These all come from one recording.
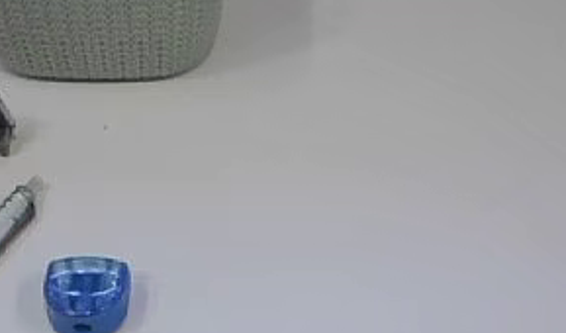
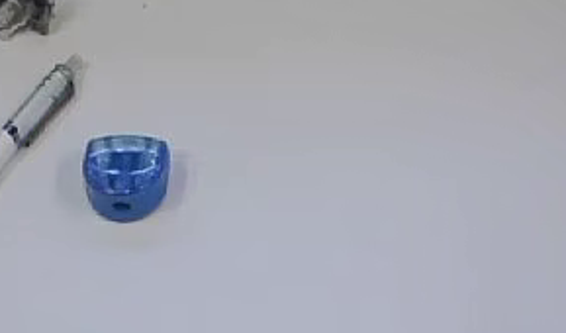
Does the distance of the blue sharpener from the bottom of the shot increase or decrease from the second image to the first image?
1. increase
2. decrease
2. decrease

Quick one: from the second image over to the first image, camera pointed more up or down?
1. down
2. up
2. up

